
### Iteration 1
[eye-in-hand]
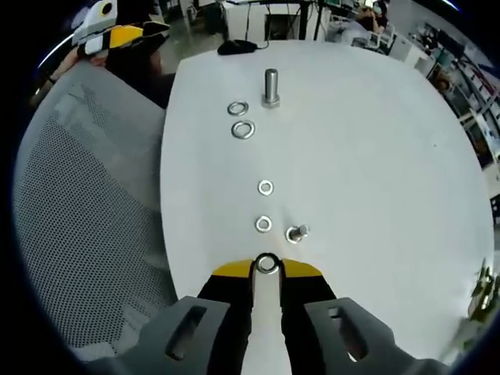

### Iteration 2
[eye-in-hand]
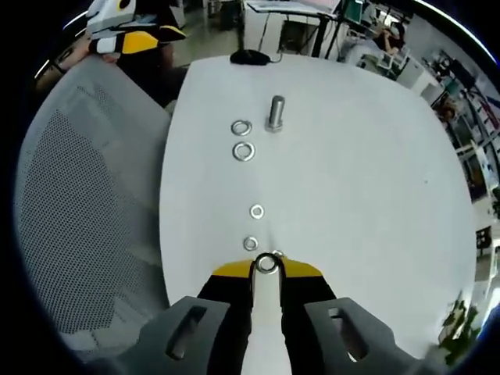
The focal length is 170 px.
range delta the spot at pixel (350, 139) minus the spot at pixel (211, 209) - 62 millimeters
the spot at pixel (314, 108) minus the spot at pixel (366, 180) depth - 53 millimeters
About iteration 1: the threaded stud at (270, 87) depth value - 216 millimeters
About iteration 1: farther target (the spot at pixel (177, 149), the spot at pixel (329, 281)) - The spot at pixel (177, 149)
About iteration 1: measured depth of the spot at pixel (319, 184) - 205 millimeters
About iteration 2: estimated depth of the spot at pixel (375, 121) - 320 millimeters
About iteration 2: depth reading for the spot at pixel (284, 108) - 301 millimeters
